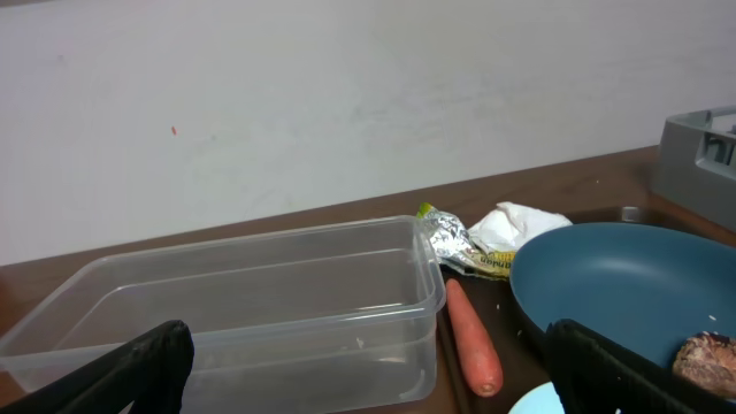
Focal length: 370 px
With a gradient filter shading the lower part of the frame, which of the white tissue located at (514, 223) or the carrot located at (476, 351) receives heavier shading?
the carrot
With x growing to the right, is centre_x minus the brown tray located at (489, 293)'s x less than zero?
yes
